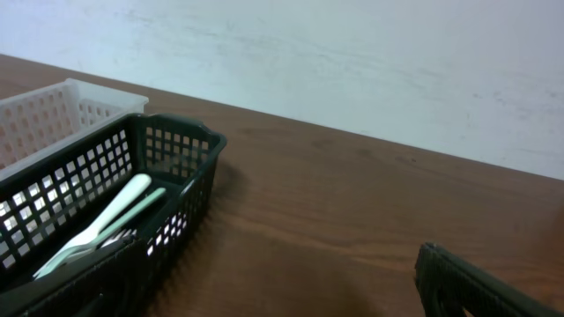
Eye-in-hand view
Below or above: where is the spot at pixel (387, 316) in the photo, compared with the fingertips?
below
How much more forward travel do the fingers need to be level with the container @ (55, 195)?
5.7 in
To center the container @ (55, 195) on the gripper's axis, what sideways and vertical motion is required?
7.9 in left and 2.6 in down
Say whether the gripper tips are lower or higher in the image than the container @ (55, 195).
lower
